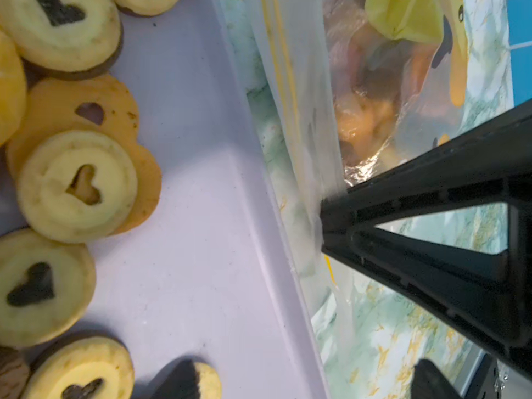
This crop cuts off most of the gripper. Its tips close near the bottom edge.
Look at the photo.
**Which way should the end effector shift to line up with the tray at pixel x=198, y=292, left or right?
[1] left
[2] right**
1

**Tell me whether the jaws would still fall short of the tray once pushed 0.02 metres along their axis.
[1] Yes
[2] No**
1

